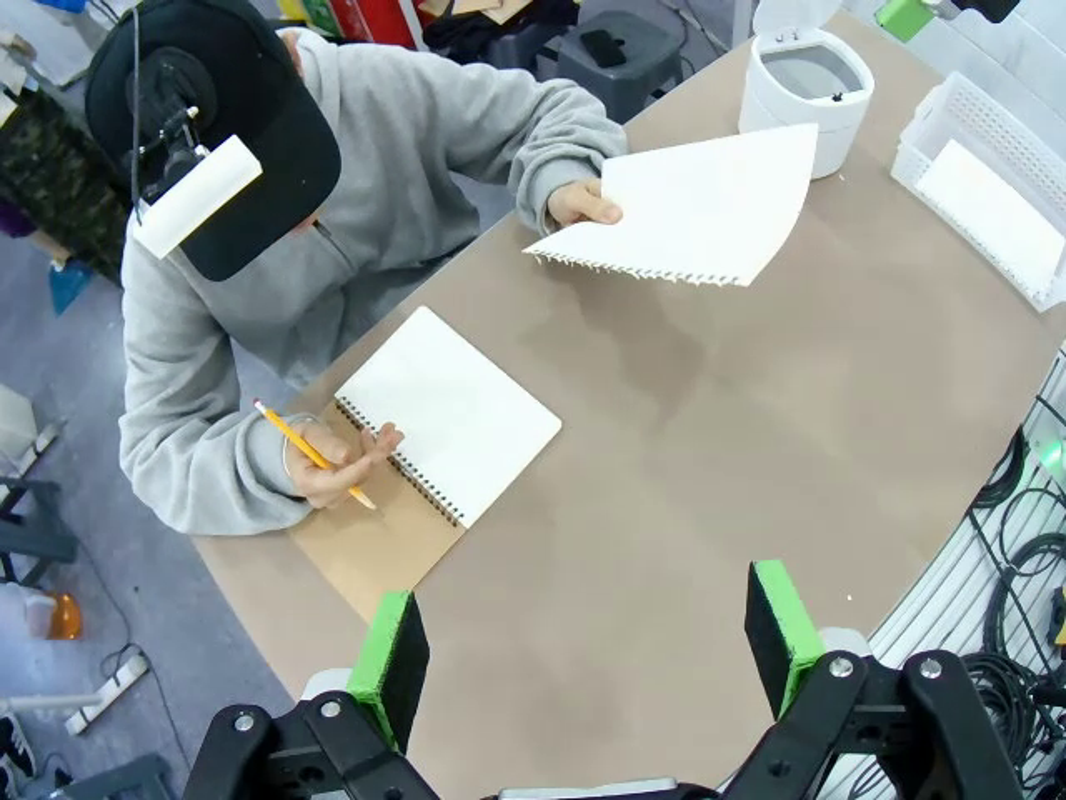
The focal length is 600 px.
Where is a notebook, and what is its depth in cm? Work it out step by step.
Location: (475, 429)
Edges: (311, 558), (493, 364)
Size in pixels = sqrt((493 - 311)^2 + (558 - 364)^2) = 266 px
Real size: about 28.1 cm
Distance = focal length * real size / size in pixels = 600 * 28.1 / 266 = 63.4 cm
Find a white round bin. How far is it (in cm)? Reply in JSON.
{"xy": [805, 75], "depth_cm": 61.4}
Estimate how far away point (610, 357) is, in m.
0.608
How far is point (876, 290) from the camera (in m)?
0.588
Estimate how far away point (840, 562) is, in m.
0.518
